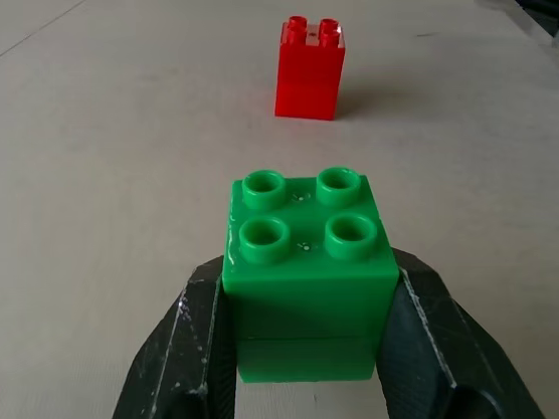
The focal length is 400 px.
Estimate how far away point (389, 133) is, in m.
0.21
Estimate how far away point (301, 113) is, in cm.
21.9
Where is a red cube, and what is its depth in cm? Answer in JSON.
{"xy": [312, 49], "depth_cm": 19.6}
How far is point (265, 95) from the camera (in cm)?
23.7
